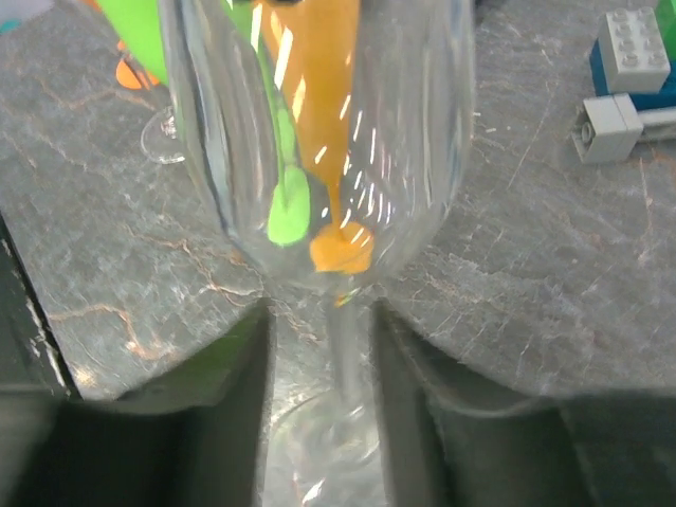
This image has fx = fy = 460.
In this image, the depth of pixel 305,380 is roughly 0.278 metres.
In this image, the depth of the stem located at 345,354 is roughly 0.283 metres.
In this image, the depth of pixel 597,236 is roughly 0.297 metres.
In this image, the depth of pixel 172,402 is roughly 0.068 metres.
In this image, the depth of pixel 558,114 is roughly 0.351 metres.
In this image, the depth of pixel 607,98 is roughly 0.311 metres.
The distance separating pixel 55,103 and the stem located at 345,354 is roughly 0.402 metres.
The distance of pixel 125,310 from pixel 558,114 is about 0.353 metres.
